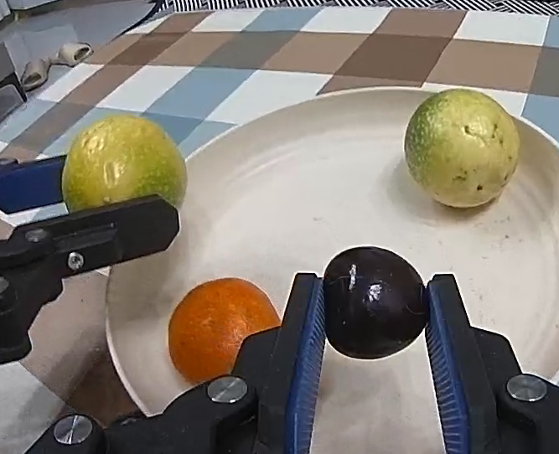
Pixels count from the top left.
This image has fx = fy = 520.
1. Distance of the dark plum located at (376, 314) relative to pixel (423, 356) (centimetres)? Just the number.
7.2
2. Distance of pixel (57, 328) relative to pixel (164, 178) (centimetres)? Just the number.
11.8
3. Distance of pixel (450, 377) relative to pixel (446, 243) (centimetres)? Just the number.
12.5
4. Distance of pixel (258, 20) relative to pixel (513, 413) (centimetres)? Just the number.
44.0
5. Depth-wise, pixel (513, 413) or the dark plum located at (376, 314): which comes first?
pixel (513, 413)
